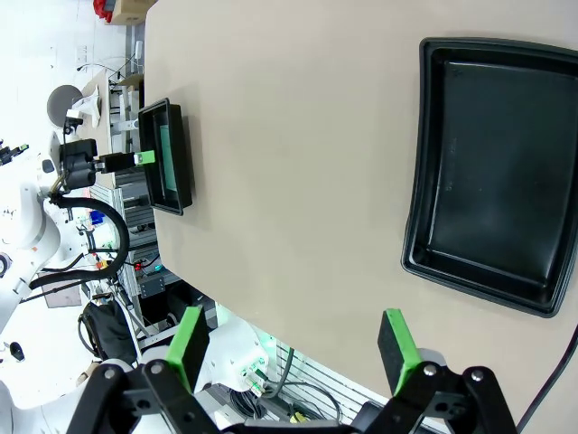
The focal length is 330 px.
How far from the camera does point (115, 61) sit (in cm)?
257.1

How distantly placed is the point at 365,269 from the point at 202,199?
1.015ft

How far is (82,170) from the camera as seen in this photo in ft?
1.60

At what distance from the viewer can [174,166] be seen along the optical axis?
1.632 feet

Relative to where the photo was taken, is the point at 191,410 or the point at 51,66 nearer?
the point at 191,410

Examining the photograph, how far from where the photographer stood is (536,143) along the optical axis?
185mm

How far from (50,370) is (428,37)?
11.335 ft

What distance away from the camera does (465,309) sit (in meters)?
0.26

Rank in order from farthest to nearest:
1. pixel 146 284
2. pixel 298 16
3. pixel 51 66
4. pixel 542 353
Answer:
pixel 51 66
pixel 146 284
pixel 298 16
pixel 542 353

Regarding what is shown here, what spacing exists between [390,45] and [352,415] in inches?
25.79

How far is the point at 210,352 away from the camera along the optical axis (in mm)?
688

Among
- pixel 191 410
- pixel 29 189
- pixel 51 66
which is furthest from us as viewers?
pixel 51 66

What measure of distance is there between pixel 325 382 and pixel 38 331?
111.42 inches

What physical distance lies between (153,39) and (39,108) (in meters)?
2.68

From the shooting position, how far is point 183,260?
0.63 m

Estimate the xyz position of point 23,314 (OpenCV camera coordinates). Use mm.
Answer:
(-2304, 769, 2053)

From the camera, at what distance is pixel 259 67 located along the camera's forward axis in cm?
36.5

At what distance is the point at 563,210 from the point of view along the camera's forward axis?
0.18 metres

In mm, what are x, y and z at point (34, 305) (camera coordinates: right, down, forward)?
(-2207, 689, 2126)

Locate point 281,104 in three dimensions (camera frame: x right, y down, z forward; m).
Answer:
(-0.009, -0.140, 0.355)

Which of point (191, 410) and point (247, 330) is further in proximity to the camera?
point (247, 330)

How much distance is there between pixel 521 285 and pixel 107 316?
6.071 ft

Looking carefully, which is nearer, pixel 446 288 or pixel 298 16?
pixel 446 288
